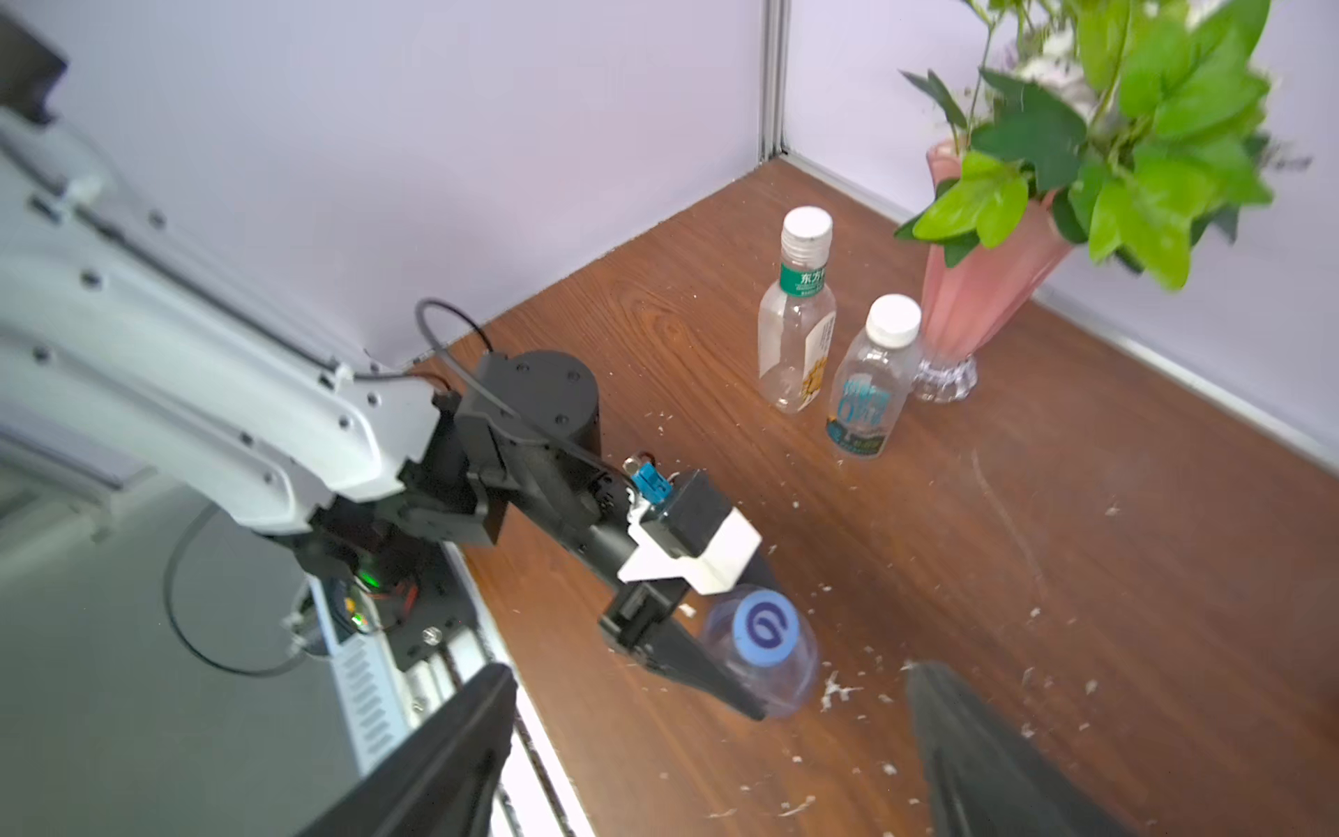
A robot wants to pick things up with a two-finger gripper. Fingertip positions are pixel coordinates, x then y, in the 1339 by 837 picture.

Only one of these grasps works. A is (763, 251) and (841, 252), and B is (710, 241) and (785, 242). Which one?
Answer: A

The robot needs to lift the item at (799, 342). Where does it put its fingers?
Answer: [[766, 255], [838, 264]]

